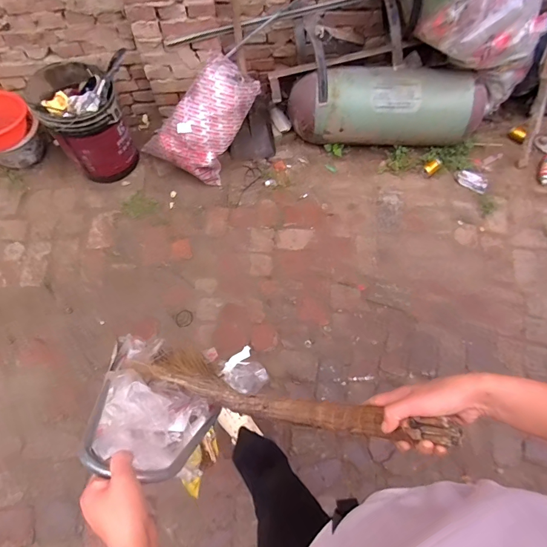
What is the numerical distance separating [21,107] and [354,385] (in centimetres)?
177.9

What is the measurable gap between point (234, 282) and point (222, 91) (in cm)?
78.3

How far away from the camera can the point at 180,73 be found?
1623 millimetres

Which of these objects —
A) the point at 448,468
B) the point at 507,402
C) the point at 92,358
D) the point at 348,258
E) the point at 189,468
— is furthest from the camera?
the point at 348,258

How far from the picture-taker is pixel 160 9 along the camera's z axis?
141.5 cm

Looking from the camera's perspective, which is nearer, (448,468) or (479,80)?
(448,468)

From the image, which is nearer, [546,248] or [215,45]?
[215,45]

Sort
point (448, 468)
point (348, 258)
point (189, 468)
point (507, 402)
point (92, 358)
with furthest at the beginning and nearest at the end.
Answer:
point (348, 258) → point (92, 358) → point (448, 468) → point (189, 468) → point (507, 402)

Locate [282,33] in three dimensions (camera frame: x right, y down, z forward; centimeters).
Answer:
(4.2, -105.2, 164.3)

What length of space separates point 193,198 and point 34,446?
1.182 meters

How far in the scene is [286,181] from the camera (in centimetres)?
182.9

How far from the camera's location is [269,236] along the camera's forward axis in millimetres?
1708

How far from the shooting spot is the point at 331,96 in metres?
1.626

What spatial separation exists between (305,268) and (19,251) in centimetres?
127.7

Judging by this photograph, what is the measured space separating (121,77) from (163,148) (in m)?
0.388

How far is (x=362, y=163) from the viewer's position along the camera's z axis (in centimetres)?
183.7

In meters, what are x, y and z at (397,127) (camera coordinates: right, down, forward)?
(0.568, -0.669, 1.700)

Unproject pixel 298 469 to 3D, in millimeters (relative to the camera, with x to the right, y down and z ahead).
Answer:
(90, 716, 1334)

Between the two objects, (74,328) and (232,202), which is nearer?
(74,328)

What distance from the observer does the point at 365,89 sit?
5.189 feet

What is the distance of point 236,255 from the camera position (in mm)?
1674

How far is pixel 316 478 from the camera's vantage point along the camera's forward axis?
132.2 cm

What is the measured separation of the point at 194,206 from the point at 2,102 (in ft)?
2.789
